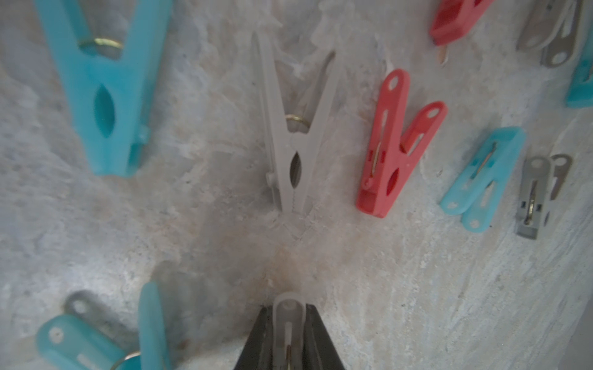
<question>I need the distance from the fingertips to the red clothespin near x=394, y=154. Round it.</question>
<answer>roughly 8 cm</answer>
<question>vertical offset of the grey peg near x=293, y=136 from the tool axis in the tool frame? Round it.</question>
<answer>7 cm up</answer>
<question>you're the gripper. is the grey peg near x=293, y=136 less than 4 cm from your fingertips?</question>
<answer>no</answer>
